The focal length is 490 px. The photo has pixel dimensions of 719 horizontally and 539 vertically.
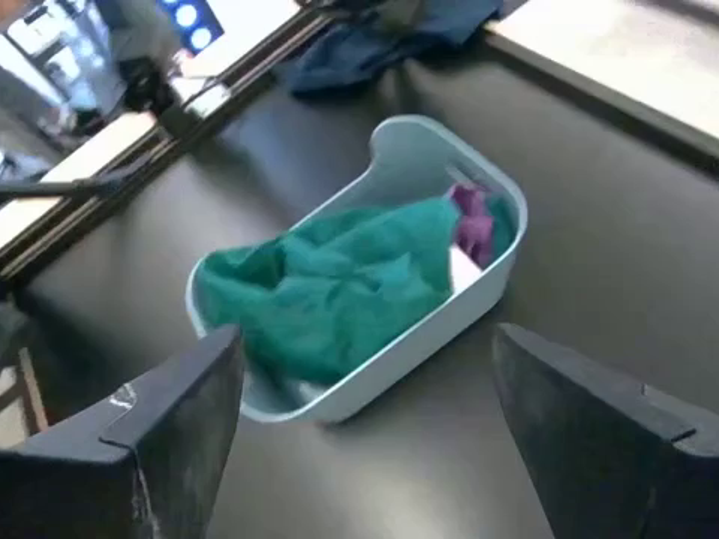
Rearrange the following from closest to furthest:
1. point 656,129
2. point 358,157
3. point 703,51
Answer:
1. point 656,129
2. point 358,157
3. point 703,51

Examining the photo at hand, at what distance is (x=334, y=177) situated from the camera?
2.009 feet

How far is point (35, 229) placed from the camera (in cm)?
71.5

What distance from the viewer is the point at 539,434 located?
0.292 feet

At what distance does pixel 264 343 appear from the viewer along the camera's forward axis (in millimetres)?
424

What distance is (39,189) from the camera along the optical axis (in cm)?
63.1

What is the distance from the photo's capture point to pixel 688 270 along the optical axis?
0.446 m

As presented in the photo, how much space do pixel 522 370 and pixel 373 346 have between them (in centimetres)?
33.0

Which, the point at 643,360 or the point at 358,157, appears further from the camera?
the point at 358,157

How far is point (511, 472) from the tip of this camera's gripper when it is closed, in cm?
35.7

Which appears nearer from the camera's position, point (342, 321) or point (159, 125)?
point (342, 321)

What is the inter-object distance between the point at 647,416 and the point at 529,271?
43.7 cm

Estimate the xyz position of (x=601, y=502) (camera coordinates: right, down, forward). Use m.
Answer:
(0.036, 0.034, 0.074)

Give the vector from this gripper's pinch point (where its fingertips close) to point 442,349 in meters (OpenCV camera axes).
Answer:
(0.074, 0.058, 0.363)

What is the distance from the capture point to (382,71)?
67.6 cm

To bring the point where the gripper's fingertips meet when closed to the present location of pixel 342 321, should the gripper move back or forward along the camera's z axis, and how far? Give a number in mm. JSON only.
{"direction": "forward", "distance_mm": 311}

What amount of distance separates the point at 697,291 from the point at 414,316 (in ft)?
0.812

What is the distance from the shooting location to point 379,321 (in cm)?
42.2

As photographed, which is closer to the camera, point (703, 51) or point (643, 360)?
point (643, 360)

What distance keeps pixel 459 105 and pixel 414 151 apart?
0.555 feet

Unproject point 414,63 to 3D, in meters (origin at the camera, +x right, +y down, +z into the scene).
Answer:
(0.073, -0.279, 0.664)

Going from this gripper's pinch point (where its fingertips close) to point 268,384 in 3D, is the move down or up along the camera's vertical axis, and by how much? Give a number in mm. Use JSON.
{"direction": "down", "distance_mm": 88}

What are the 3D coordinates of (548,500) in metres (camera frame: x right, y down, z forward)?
(0.033, 0.040, 0.086)

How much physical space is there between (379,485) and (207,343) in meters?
0.386

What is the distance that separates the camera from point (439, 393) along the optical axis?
1.495 feet

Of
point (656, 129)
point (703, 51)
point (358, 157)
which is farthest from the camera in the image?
point (703, 51)

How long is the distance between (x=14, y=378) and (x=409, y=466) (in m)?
0.529
